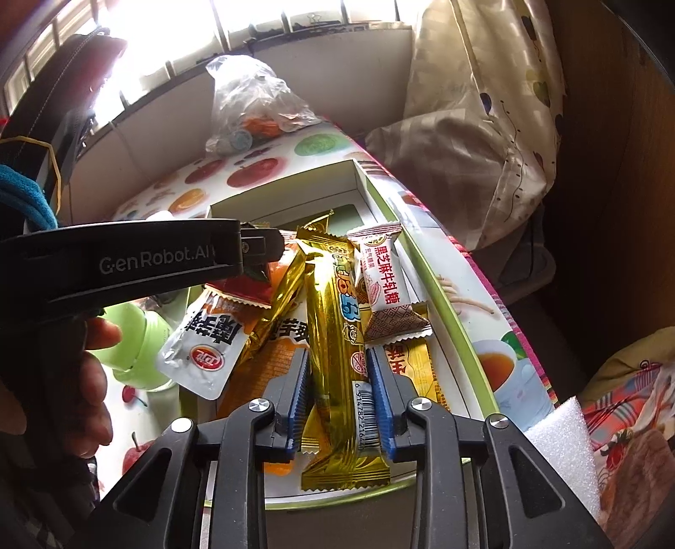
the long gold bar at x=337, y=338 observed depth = 0.107 metres
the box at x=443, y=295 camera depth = 0.120 metres
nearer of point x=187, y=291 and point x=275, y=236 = point x=275, y=236
